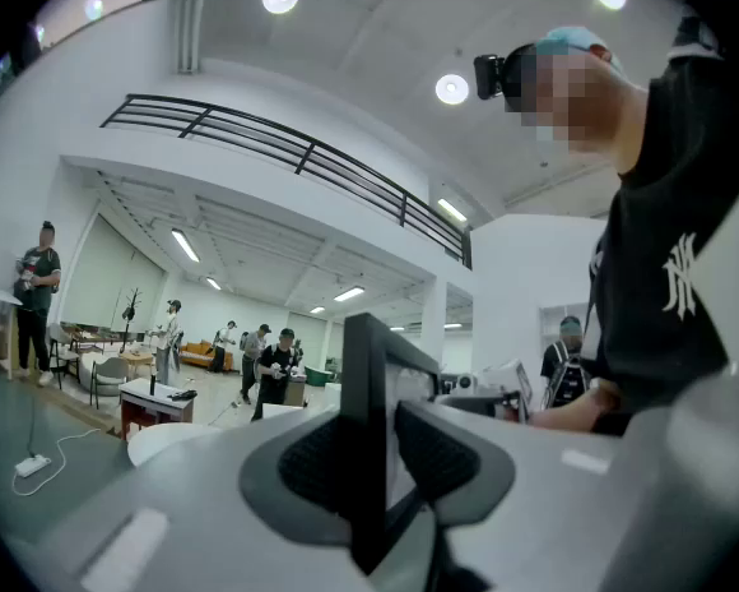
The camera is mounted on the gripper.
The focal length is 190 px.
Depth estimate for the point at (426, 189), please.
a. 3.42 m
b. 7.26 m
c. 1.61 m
a.
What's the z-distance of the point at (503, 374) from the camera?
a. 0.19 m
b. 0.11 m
a.
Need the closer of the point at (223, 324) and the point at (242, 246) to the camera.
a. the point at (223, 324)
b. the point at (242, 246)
b.
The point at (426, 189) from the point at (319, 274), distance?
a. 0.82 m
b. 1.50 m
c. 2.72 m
c.
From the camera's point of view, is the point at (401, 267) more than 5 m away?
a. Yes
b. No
b.
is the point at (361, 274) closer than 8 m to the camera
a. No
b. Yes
b.
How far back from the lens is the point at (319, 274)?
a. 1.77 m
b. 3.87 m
b.
